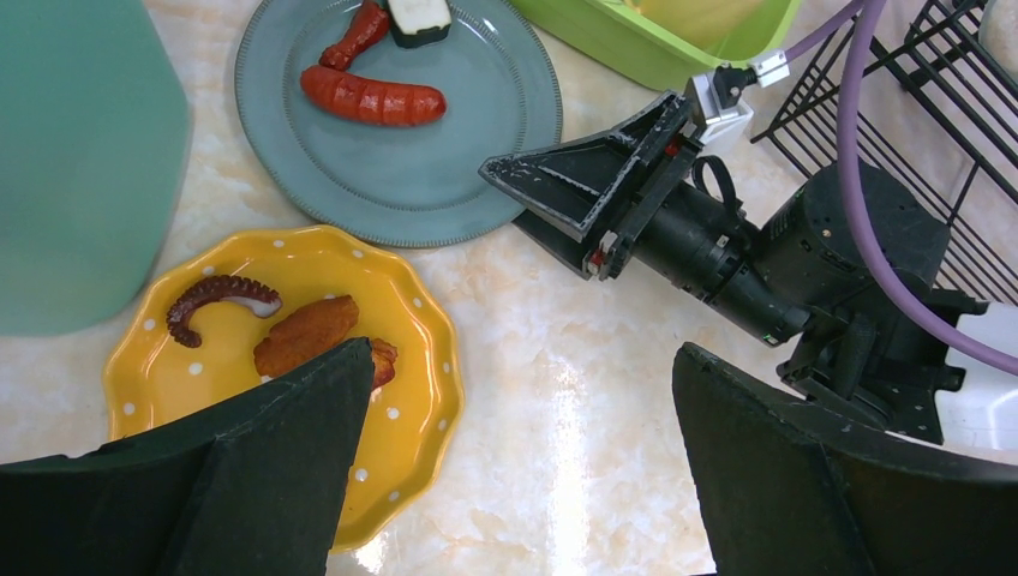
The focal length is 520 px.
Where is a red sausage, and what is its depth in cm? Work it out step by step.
Pixel: (369, 101)
Opposite edges: (301, 86), (443, 114)
Apparent span = sqrt((443 - 301)^2 + (114 - 86)^2) = 145 px
True span: about 9.2 cm
Distance = focal length * true span / apparent span = 520 * 9.2 / 145 = 33.0 cm
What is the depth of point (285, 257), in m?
0.323
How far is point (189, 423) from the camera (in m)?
0.088
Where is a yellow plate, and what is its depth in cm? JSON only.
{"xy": [167, 378], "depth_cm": 29.4}
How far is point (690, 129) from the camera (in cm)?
29.3
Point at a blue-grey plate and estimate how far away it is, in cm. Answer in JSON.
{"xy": [387, 183], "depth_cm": 35.2}
